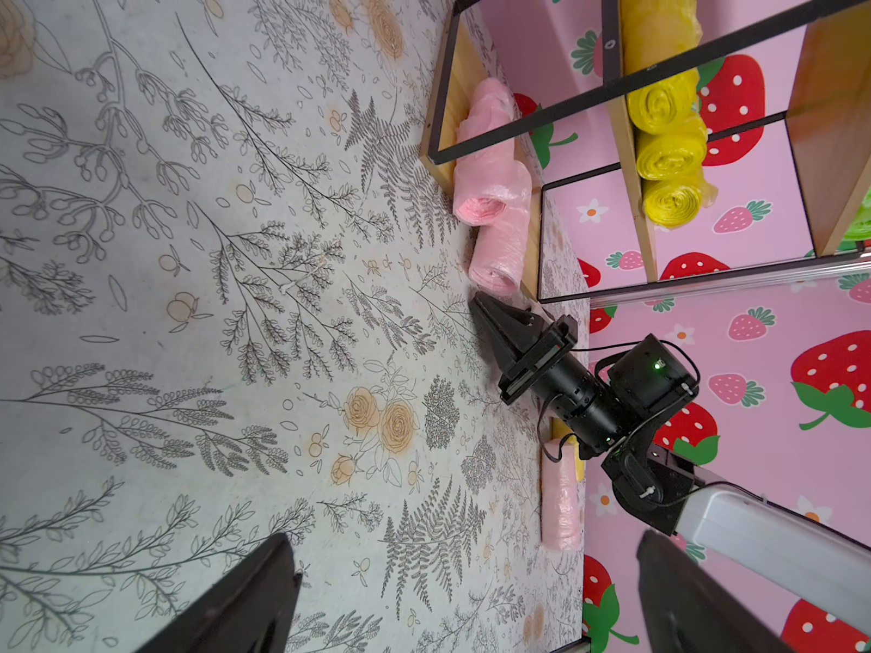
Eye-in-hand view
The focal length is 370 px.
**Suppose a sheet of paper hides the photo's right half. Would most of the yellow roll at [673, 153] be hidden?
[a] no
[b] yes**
b

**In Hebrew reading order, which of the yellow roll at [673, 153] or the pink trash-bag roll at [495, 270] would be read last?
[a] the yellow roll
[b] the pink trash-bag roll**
b

